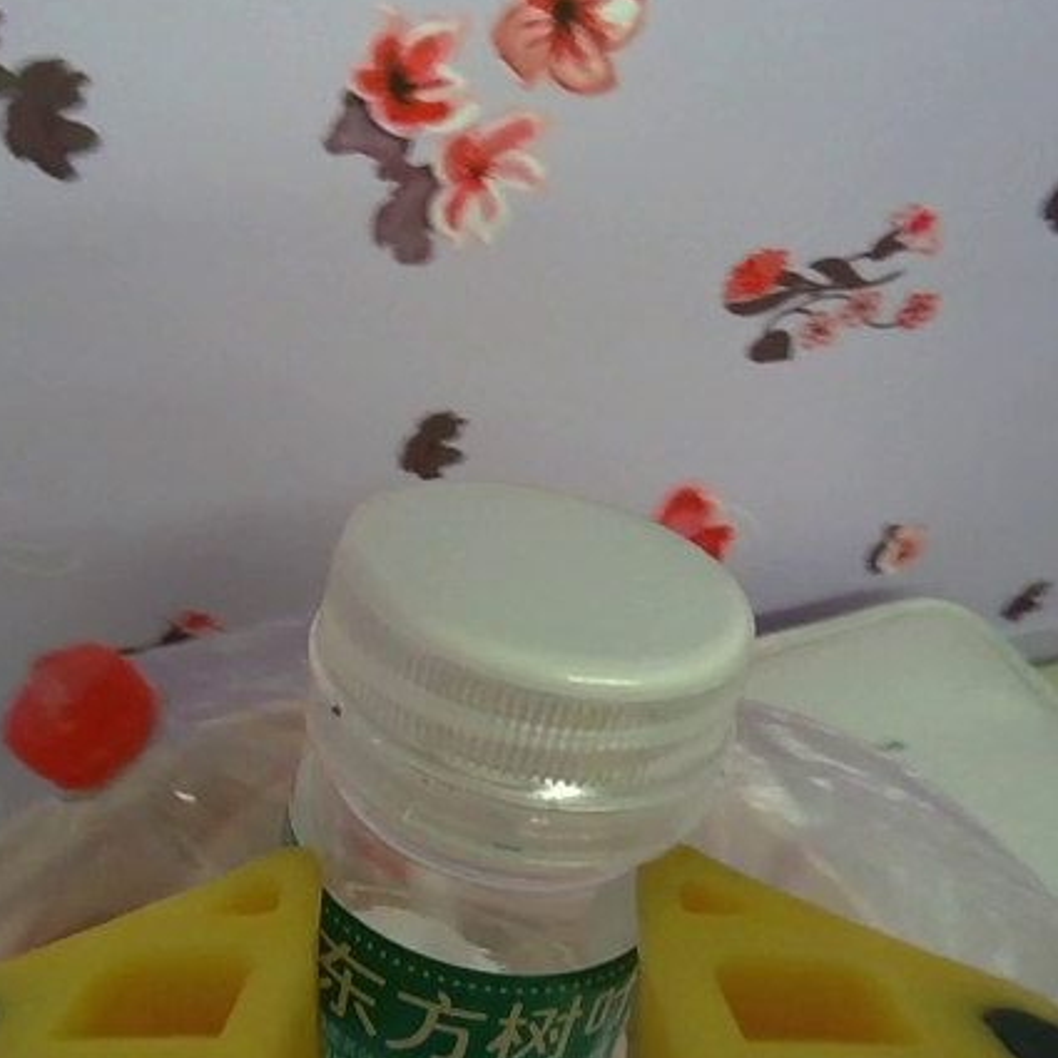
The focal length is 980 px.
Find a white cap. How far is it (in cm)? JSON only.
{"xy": [529, 653], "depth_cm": 7.3}
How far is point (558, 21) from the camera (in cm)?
36.3
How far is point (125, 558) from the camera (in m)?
0.48
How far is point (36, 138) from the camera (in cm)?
34.9
